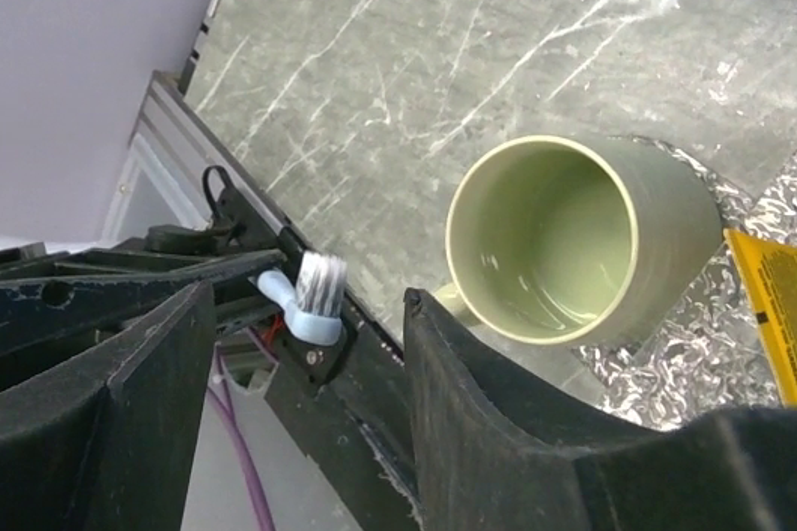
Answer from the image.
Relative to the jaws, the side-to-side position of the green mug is 0.140 m right.
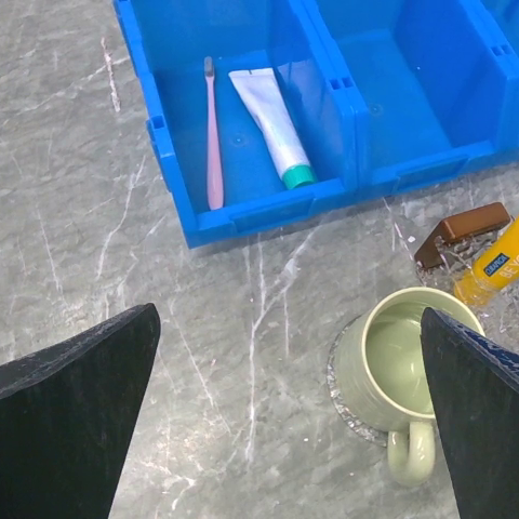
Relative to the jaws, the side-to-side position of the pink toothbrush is 0.086 m left.
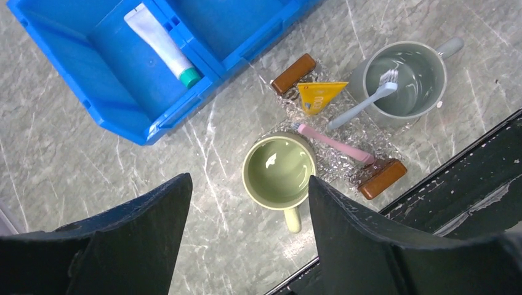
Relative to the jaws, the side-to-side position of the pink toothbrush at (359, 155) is 0.134 m right.
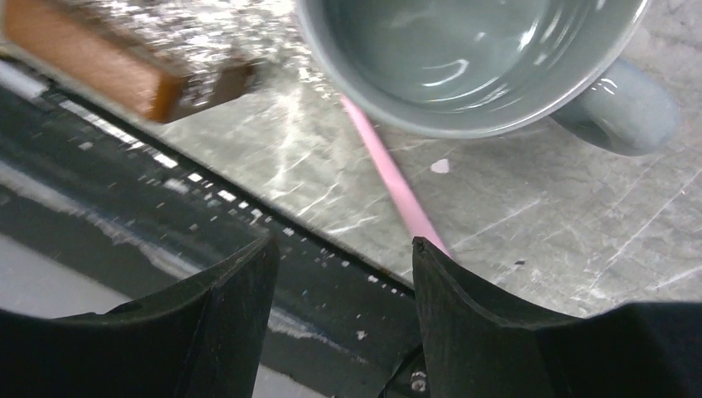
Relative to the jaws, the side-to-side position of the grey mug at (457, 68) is 0.052 m right.
